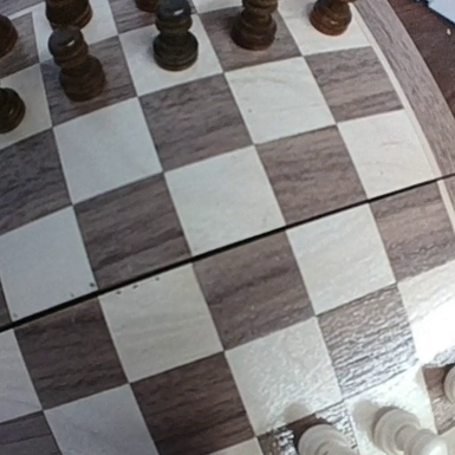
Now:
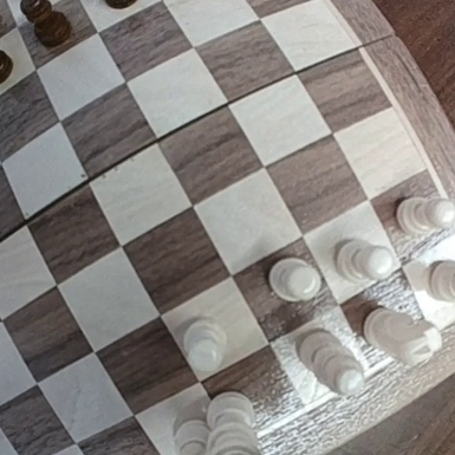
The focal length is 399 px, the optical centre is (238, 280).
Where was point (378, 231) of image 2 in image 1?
[423, 398]
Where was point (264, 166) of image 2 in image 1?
[315, 314]
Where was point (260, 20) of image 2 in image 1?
[336, 125]
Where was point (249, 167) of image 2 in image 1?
[299, 313]
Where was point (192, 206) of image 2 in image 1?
[222, 350]
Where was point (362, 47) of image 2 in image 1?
[441, 180]
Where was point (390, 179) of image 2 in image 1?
[445, 341]
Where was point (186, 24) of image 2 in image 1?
[248, 111]
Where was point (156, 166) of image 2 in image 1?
[186, 292]
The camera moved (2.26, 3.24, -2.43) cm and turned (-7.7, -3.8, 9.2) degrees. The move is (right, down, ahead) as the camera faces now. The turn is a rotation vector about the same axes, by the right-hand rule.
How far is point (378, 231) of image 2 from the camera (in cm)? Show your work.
Same point in image 1: (423, 398)
Lens distortion: too large to triangulate
Depth by eye ≈ 14.9 cm
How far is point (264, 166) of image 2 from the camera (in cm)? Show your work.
Same point in image 1: (315, 314)
Lens distortion: small
Corrected for the turn = (315, 314) rotated by (7.7, 3.8, -9.2) degrees = (343, 246)
Disparity in y = 246 - 166 = 80 px
Pixels from centre = 246 - 280 = -34 px
Depth = (focal length * move down - pixels from centre * move ahead) / disparity = (399 * 3.24 - (-34) * (-2.43)) / 80 = (1292.76 - 82.62) / 80 = 1210.14 / 80 = 15.1 cm
